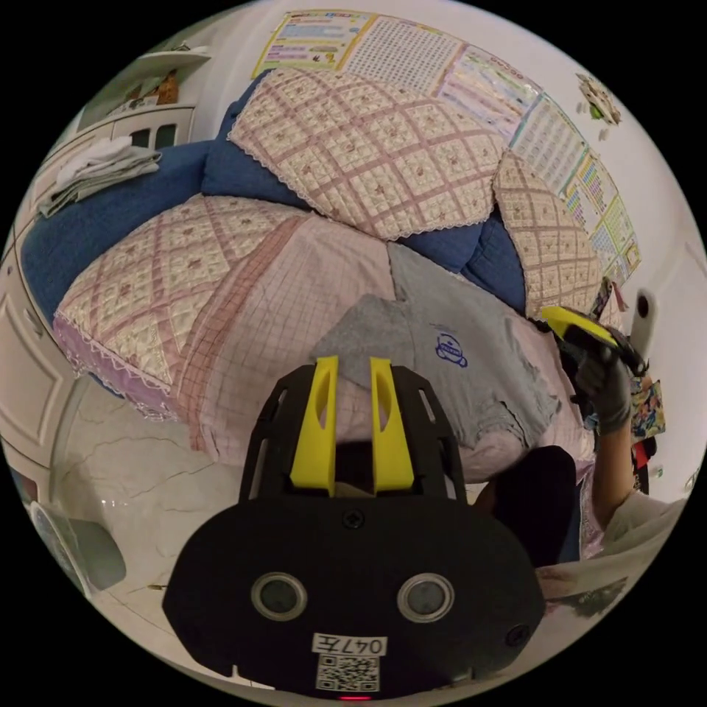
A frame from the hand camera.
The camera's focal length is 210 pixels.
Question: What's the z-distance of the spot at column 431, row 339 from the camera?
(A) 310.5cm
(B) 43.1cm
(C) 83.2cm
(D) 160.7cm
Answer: (B)

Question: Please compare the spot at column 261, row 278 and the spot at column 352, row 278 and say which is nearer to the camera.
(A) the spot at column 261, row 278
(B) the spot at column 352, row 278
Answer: (A)

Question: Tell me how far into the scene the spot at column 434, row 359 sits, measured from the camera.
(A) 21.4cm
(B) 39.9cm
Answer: (B)

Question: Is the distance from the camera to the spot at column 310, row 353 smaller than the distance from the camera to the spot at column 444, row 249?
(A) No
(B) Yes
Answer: (B)

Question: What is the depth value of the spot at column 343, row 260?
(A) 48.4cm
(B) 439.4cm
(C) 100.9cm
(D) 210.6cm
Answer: (A)

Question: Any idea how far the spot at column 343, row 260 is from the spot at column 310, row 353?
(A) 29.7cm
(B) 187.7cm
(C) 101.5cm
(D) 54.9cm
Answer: (A)

